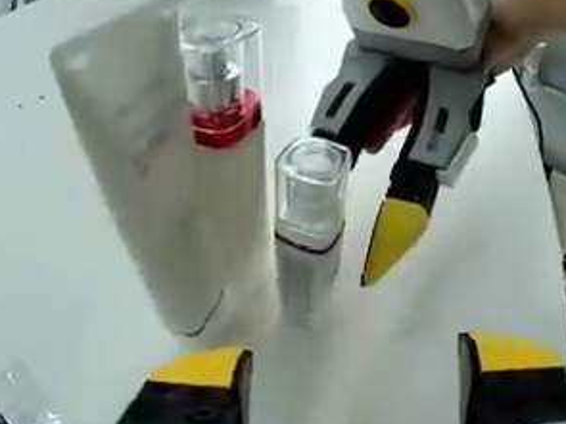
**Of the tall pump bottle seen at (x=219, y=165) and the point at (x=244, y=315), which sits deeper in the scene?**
the point at (x=244, y=315)

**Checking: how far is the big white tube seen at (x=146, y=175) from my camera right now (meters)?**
about 0.137 meters

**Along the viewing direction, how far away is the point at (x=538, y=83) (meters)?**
about 1.335 meters

